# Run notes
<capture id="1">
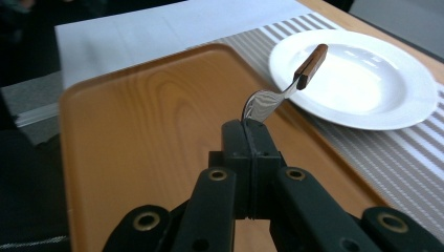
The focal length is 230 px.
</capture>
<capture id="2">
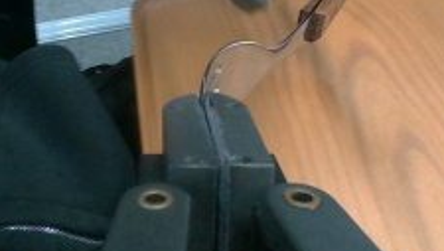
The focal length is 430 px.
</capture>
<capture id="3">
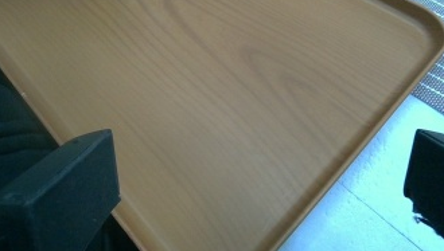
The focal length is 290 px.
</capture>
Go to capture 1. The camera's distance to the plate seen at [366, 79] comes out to 32.9 centimetres.
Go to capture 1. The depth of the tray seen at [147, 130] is 27.7 centimetres.
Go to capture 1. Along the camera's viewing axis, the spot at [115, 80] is 33.6 centimetres out.
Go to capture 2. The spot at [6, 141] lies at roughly 24.6 centimetres from the camera.
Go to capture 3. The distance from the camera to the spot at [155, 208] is 17.3 centimetres.
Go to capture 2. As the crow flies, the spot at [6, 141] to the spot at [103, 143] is 5.9 centimetres.
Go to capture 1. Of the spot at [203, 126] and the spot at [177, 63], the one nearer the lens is the spot at [203, 126].
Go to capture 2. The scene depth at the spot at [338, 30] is 30.4 centimetres.
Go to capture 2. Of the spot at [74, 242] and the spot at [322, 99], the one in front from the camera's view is the spot at [74, 242].
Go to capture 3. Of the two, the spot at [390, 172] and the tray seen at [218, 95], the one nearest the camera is the spot at [390, 172].
